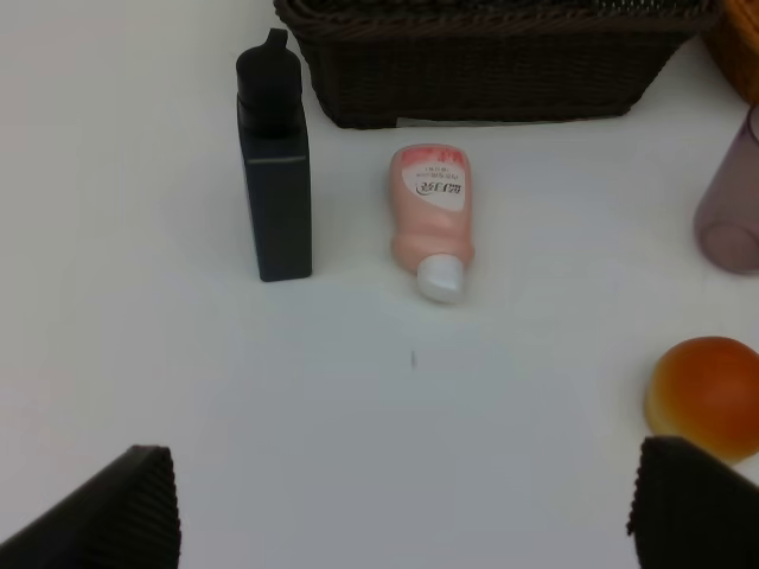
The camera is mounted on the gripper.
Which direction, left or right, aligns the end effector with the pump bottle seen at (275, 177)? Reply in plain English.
Should be left.
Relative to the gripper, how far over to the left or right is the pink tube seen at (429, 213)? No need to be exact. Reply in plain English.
My estimate is 26 millimetres to the right.
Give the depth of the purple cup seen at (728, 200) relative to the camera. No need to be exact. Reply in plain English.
I'd estimate 452 millimetres.
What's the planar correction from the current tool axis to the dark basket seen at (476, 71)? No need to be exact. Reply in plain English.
60 millimetres to the right and 20 millimetres up, then it's aligned.
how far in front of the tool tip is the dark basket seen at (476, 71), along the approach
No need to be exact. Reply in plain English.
Roughly 408 millimetres ahead of the tips.
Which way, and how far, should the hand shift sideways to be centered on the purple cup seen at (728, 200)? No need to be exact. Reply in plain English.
It comes to 212 millimetres to the right.
